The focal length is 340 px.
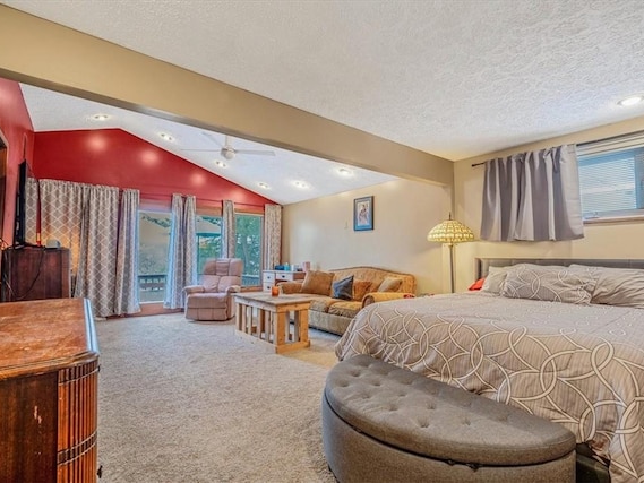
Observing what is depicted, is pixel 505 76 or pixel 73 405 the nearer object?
pixel 73 405

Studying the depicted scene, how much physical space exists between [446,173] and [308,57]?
2.83 m

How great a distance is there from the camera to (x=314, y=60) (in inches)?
92.4

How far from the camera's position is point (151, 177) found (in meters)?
6.54

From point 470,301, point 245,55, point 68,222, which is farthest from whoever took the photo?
point 68,222

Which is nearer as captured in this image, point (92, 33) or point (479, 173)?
point (92, 33)

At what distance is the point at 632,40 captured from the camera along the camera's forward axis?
2.07 metres

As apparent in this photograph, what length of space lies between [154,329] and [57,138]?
355 cm

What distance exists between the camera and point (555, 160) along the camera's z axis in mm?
3545

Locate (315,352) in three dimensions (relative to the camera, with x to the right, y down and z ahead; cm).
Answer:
(-8, 130, 399)

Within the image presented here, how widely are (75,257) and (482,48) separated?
639 cm

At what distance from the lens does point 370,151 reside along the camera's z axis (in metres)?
3.65

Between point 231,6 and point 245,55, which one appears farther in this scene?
point 245,55

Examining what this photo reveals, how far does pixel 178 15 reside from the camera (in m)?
1.92

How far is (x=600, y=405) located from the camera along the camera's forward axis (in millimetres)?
1392

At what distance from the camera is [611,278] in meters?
2.71

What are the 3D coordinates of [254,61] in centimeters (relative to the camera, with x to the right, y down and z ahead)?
(-47, -124, 237)

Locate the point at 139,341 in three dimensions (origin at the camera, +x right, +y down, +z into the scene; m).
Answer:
(-2.38, 1.30, 4.49)

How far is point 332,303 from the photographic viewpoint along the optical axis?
475 cm

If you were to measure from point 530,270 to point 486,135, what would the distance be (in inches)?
59.5

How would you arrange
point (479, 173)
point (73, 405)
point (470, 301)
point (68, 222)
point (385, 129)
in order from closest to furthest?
point (73, 405) → point (470, 301) → point (385, 129) → point (479, 173) → point (68, 222)

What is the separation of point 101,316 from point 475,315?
6.01 m

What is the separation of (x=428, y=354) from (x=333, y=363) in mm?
1728
